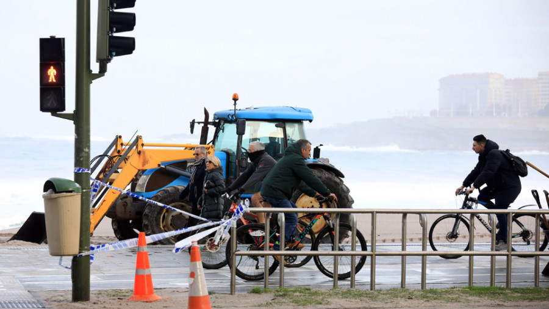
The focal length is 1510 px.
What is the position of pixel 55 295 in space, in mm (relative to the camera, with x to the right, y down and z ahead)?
(-2360, 1524, 16297)

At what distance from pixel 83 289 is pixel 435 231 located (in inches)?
419

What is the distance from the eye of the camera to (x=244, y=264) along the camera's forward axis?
18422 millimetres

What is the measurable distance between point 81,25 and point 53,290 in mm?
3427

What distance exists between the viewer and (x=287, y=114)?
93.9ft

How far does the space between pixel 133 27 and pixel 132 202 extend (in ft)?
40.9

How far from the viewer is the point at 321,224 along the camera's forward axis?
2030 cm

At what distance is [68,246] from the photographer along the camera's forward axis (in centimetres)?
1491

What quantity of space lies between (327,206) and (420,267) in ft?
15.8

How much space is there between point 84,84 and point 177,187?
40.3 feet

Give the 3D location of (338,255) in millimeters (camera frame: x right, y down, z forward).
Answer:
(742, 1165, 17422)

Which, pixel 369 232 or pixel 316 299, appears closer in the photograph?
pixel 316 299

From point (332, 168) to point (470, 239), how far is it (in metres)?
10.5

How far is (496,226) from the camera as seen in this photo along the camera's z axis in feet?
62.7

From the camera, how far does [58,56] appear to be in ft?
49.9

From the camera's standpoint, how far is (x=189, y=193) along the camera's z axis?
25469mm

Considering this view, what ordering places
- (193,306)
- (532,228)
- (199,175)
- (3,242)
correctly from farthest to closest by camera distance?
(532,228)
(3,242)
(199,175)
(193,306)

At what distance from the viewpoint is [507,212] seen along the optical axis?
1847cm

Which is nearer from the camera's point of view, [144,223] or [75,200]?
[75,200]

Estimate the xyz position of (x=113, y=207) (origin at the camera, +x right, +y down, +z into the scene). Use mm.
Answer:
(-2944, 966, 27656)

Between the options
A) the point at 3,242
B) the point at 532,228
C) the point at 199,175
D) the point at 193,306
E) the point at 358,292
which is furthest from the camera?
the point at 532,228

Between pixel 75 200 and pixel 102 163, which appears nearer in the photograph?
pixel 75 200

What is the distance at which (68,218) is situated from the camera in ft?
48.7
